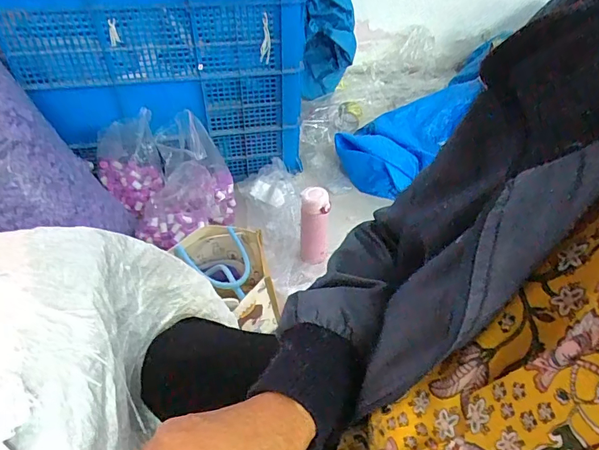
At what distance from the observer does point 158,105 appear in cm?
106.0

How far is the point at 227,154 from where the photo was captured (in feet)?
3.98

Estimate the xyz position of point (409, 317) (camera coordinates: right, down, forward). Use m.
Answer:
(0.060, 0.050, 0.235)

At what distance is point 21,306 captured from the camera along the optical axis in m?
0.38

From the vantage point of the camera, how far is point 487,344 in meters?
0.20

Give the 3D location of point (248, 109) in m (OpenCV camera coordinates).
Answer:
(-0.132, -0.303, 1.151)

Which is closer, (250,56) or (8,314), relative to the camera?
(8,314)

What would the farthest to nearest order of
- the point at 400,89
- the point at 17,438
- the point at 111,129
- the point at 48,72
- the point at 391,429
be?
the point at 400,89 → the point at 111,129 → the point at 48,72 → the point at 17,438 → the point at 391,429

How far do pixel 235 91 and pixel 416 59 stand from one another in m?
0.95

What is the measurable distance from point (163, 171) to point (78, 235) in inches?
27.10

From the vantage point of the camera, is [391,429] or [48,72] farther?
[48,72]

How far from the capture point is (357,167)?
1.25m

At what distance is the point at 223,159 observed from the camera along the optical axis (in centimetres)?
117.1

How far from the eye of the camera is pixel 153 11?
88.2 centimetres

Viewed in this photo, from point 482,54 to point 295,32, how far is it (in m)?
0.83

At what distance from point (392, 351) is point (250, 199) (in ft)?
3.13

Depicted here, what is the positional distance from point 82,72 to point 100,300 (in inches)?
28.05

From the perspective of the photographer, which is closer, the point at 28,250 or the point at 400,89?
the point at 28,250

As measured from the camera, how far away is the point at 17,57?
87.9 cm

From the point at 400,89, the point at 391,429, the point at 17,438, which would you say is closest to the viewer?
the point at 391,429

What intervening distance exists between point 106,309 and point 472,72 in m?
1.45

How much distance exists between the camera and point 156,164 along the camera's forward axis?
110.5cm

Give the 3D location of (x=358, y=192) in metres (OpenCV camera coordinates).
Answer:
(0.172, -0.096, 1.269)
